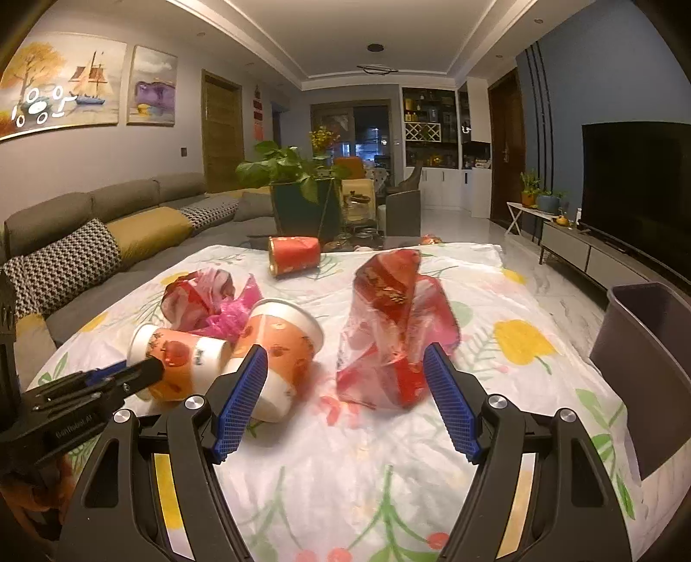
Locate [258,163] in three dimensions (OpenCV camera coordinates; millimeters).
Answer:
(-204, -277, 555)

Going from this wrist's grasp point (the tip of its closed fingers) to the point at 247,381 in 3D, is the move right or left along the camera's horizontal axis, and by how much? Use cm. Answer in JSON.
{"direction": "left", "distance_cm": 3.8}

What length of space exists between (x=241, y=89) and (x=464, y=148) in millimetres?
3781

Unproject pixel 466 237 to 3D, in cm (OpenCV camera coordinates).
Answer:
(135.6, -51.8, 277.8)

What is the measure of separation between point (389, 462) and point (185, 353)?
0.165m

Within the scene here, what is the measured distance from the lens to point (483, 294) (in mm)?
299

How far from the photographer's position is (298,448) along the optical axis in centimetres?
15.8

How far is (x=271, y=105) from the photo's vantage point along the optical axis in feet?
12.316

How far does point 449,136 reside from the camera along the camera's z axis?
4.100 meters

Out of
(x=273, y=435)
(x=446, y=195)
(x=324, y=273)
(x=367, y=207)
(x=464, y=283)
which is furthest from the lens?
(x=446, y=195)

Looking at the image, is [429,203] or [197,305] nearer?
[197,305]

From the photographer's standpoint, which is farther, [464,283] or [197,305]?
[464,283]

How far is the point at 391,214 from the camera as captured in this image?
81.40 inches

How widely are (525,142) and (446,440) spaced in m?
3.601

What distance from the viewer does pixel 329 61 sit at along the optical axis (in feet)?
10.440

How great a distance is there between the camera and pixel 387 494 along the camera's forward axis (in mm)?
119

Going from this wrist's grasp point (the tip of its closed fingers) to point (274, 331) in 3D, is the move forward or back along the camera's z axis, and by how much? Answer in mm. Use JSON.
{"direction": "forward", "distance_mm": 60}

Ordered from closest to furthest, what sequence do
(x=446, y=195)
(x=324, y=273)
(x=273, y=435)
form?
1. (x=273, y=435)
2. (x=324, y=273)
3. (x=446, y=195)

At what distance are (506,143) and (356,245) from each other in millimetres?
3747

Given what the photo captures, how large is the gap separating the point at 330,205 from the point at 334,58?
13.420 feet

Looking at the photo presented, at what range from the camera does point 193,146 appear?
2.146m

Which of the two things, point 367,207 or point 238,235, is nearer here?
point 367,207

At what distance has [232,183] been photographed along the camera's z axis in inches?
119.90

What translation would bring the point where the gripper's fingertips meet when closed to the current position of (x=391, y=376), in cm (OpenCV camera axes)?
(3.0, 2.8, 4.8)

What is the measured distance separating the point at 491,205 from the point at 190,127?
440.5 centimetres

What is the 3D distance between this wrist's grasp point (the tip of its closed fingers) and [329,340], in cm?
14.2

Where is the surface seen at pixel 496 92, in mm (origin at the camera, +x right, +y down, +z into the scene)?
(2334, -2959, 2879)
